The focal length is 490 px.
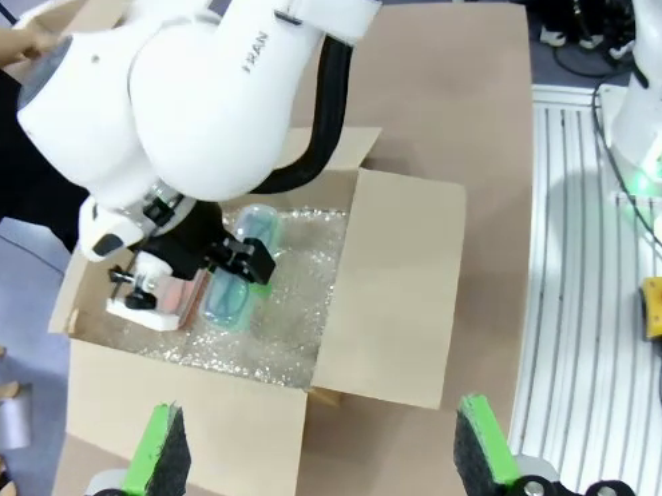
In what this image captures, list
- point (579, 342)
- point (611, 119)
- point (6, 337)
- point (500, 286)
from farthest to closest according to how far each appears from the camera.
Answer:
1. point (6, 337)
2. point (611, 119)
3. point (579, 342)
4. point (500, 286)

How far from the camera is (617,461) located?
20.62 inches

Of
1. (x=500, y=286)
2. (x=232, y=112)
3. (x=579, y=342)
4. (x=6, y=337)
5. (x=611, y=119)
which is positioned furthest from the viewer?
(x=6, y=337)

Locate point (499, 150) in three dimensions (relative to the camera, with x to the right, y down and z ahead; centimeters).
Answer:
(22.6, -13.3, 61.8)

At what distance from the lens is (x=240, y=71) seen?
0.258 m

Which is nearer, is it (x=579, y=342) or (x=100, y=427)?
(x=100, y=427)

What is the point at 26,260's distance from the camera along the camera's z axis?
7.314ft

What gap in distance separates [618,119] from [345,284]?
0.575 meters

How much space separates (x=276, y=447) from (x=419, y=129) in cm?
46.5

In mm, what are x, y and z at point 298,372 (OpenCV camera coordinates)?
(-36, 142, 541)

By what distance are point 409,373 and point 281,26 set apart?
1.051 feet

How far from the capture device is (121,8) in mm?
1176

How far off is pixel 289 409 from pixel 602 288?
1.609 feet

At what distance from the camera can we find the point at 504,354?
50.2cm

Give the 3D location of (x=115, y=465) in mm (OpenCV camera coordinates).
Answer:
(-298, 299, 577)

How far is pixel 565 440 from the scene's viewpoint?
1.844 ft

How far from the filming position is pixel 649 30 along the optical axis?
487mm

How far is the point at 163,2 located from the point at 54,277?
1531mm

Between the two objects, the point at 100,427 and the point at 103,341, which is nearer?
the point at 100,427

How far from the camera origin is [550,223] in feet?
2.308

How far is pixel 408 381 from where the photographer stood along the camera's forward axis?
1.421 feet

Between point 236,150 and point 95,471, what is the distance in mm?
551

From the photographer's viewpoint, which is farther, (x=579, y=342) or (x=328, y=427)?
(x=579, y=342)
